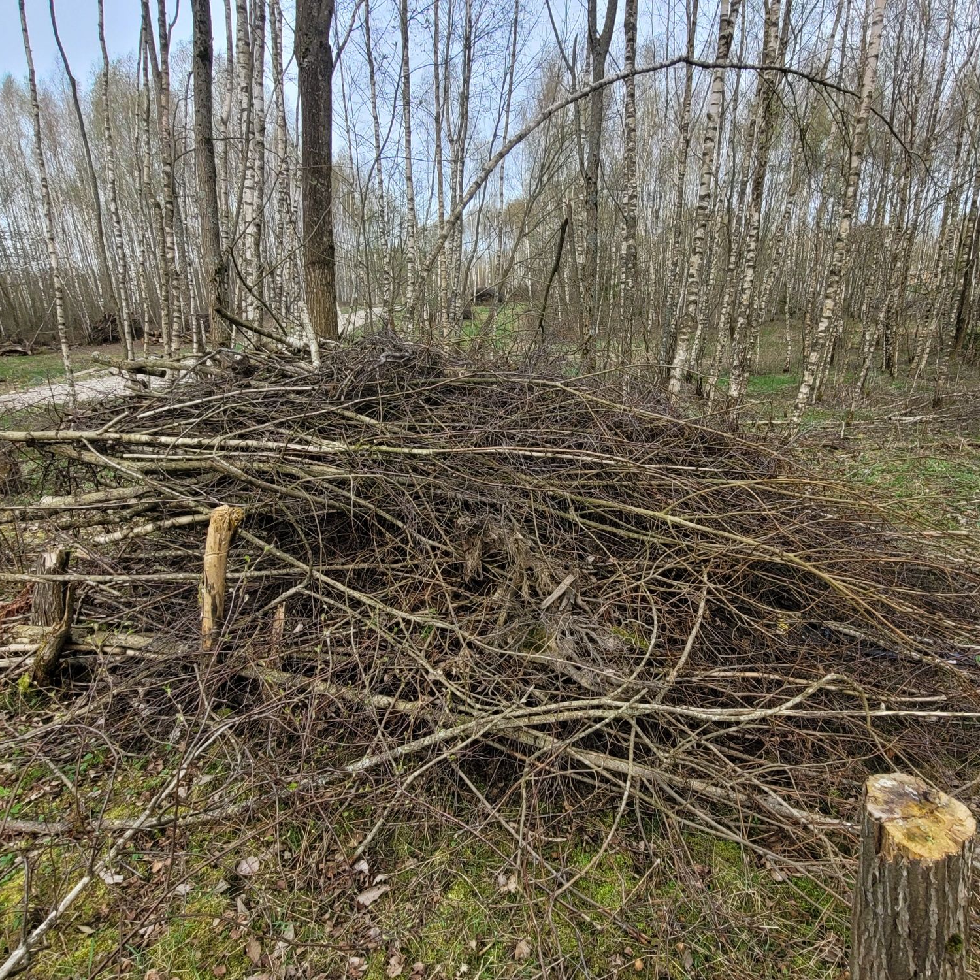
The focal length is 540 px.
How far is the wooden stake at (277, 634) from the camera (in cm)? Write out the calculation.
Opposite edges: (280, 602), (273, 668)
Actual size ≈ 35.5 cm
Size in the image = √((280 - 273)² + (668 - 602)²) = 66 px
Distance = focal length × actual size / size in the image = 540 × 35.5 / 66 = 290.5 cm
